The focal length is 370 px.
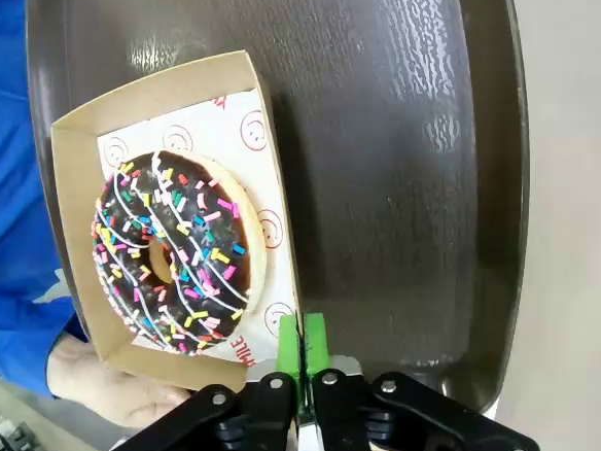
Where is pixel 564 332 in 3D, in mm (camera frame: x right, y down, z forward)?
(302, 121, 338)

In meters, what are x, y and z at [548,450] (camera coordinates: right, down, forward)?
(0.360, 0.323, 0.380)

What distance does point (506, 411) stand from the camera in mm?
386

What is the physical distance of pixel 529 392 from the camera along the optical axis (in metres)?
0.370

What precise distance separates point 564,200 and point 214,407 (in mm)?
365

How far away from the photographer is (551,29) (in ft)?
0.865

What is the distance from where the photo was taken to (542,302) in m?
0.340

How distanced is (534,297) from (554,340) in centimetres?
6.8

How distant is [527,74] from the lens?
0.941 ft

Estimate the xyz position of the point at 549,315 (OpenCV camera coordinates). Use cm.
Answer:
(27.5, 9.9, 34.1)

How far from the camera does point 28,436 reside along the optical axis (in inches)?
144.00

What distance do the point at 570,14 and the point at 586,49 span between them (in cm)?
3.7

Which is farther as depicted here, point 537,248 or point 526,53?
point 537,248

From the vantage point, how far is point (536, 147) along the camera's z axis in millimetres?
304

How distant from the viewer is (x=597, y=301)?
0.316 meters

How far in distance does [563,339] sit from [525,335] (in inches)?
2.06

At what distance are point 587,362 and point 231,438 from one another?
0.454m

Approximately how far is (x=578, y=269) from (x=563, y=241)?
0.130ft

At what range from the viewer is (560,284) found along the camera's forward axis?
32.8 centimetres
